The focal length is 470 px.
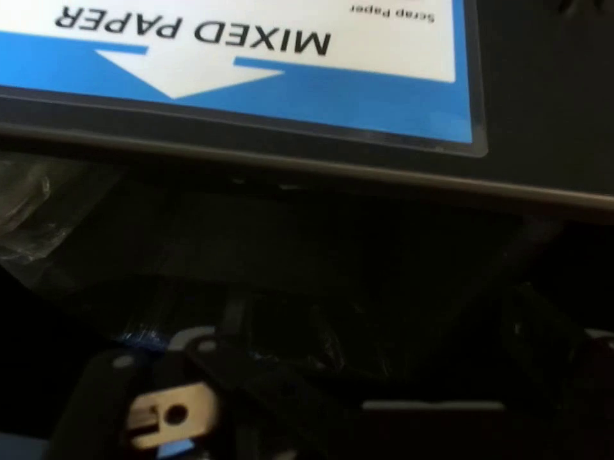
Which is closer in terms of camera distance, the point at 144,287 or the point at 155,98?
the point at 155,98

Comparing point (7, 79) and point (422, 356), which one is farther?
point (422, 356)

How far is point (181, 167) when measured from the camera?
21.7cm

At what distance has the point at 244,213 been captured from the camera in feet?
2.067

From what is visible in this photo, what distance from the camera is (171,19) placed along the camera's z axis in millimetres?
250

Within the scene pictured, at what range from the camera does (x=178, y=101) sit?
22.0 cm

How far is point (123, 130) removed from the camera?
0.211 m

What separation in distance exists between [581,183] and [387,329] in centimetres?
38.3

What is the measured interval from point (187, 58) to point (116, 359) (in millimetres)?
176

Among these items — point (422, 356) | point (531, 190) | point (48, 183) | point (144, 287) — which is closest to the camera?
point (531, 190)

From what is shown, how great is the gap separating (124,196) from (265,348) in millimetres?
239

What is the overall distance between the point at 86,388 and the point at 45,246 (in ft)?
1.073

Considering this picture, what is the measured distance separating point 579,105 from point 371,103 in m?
0.100

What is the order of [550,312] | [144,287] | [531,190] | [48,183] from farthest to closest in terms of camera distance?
[144,287] → [48,183] → [531,190] → [550,312]

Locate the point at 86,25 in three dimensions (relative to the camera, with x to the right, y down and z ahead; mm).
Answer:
(-117, -108, 245)

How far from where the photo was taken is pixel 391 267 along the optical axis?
57.8cm

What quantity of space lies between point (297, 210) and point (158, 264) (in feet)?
0.639

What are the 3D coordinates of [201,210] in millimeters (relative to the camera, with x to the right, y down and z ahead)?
(-143, -26, 628)

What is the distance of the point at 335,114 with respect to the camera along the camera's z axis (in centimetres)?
22.0

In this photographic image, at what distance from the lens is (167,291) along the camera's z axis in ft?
1.908

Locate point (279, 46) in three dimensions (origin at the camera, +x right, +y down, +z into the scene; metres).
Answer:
(-0.014, -0.094, 0.242)

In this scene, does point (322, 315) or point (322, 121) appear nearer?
point (322, 121)

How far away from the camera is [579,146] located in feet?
0.715
